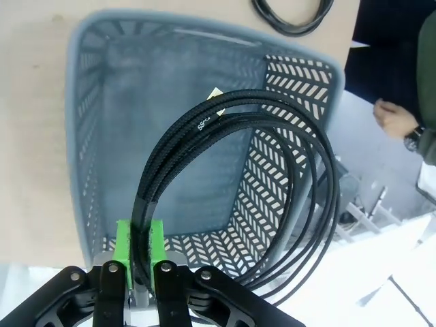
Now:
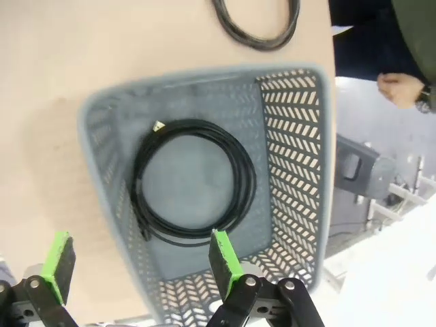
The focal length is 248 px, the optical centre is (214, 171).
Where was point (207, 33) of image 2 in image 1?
out of view
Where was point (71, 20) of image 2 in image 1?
out of view
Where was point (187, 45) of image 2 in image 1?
out of view
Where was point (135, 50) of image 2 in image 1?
out of view
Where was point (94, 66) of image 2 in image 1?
out of view
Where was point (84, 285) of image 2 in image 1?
[30, 221]
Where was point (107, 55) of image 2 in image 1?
out of view
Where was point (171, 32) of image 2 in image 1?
out of view
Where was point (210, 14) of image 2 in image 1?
out of view
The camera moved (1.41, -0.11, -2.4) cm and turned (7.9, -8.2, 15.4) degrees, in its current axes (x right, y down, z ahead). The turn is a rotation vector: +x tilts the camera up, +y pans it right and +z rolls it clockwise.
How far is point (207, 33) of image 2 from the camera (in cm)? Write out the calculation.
Same point in image 1: out of view, so can't triangulate
Estimated depth ≈ 27.8 cm
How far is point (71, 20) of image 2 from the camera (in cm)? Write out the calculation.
Same point in image 1: out of view, so can't triangulate
Estimated depth ≈ 24.7 cm
